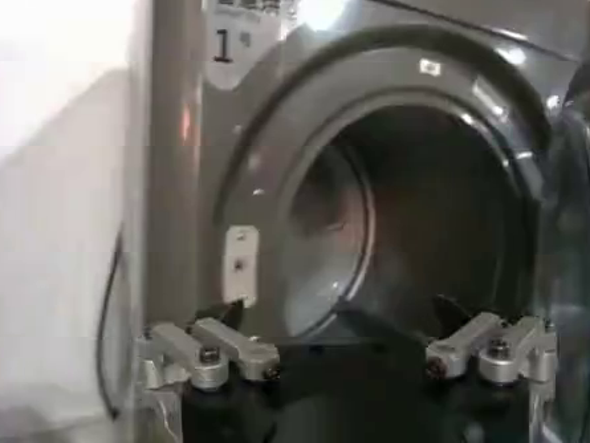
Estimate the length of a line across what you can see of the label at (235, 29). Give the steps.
Real size: about 8.0 cm
Endpoints: (207, 25), (286, 37)
Apparent size = sqrt((286 - 207)^2 + (37 - 25)^2) = 80 px
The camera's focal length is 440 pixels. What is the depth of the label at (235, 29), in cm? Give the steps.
Distance from the camera = focal length * real size / apparent size = 440 * 8.0 / 80 = 44.0 cm
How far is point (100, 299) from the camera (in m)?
1.05
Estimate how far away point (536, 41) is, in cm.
64.9
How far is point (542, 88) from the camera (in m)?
0.66
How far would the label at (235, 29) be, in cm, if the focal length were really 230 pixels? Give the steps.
Distance from the camera = focal length * real size / apparent size = 230 * 8.0 / 80 = 23.0 cm
